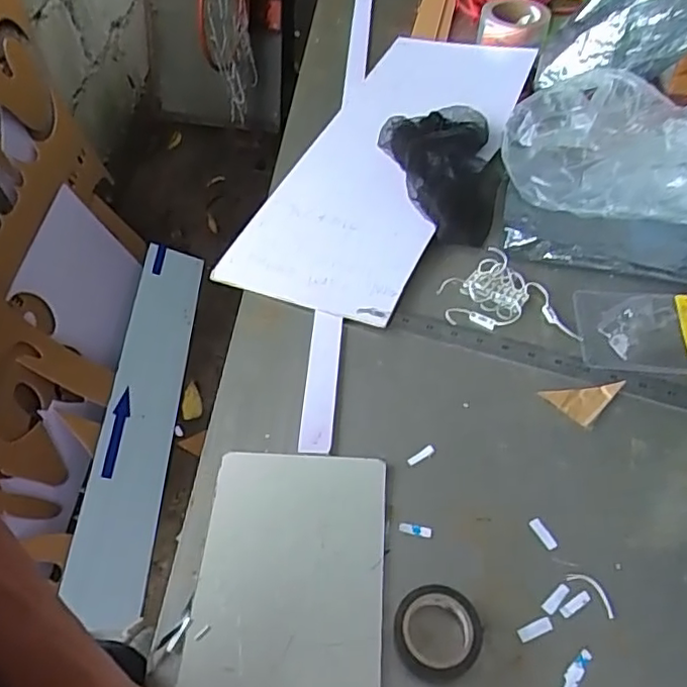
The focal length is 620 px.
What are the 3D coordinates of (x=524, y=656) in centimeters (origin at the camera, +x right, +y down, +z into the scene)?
(12.8, 22.0, 43.3)

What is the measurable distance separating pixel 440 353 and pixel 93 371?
1003 mm

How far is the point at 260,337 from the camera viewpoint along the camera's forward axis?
617mm

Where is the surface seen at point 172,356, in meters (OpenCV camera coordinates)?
(-0.427, 0.031, 1.533)

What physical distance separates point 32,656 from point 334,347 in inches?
14.73

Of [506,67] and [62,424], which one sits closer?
[506,67]

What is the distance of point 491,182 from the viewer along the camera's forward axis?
2.467 feet

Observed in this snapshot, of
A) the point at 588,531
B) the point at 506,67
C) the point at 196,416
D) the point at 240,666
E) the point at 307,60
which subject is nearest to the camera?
the point at 240,666

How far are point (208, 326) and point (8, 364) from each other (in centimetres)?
50.0

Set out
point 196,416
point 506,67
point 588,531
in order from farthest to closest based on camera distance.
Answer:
1. point 196,416
2. point 506,67
3. point 588,531

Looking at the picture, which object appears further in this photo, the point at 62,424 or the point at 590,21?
the point at 62,424

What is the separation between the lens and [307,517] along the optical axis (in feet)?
1.61

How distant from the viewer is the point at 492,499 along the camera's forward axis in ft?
1.65

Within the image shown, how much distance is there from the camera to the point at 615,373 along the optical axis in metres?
0.58

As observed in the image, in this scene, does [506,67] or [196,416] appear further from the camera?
[196,416]

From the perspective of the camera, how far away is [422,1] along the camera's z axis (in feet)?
3.68

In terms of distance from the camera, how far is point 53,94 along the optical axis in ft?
4.77

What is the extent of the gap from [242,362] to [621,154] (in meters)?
0.49

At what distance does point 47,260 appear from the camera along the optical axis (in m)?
1.45

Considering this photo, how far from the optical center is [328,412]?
0.55m

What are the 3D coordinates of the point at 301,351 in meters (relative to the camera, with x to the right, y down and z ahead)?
(-0.040, 0.007, 0.590)

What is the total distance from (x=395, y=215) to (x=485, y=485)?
33.1 centimetres

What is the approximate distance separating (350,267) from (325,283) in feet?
0.11
